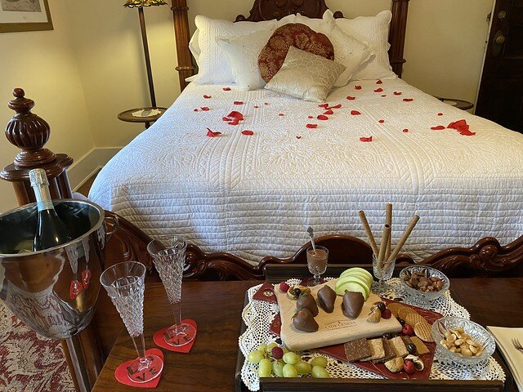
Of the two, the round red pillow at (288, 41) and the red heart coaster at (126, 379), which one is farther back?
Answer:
round red pillow
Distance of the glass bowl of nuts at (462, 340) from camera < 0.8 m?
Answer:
no
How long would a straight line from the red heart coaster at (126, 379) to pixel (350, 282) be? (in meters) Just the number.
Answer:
0.55
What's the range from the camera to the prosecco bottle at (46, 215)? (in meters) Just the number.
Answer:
1.31
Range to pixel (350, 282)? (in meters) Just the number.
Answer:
1.39
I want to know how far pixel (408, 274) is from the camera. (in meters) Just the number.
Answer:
1.46
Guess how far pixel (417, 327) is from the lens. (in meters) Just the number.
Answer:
1.30
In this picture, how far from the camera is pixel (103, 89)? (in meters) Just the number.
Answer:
3.56
